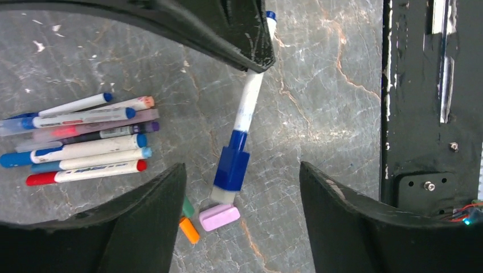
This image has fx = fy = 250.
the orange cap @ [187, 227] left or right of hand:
left
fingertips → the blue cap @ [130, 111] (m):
0.147
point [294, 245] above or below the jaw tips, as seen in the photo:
below
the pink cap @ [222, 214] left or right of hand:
left
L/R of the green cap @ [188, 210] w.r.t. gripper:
left
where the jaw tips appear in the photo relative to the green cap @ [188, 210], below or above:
above
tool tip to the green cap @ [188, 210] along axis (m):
0.031
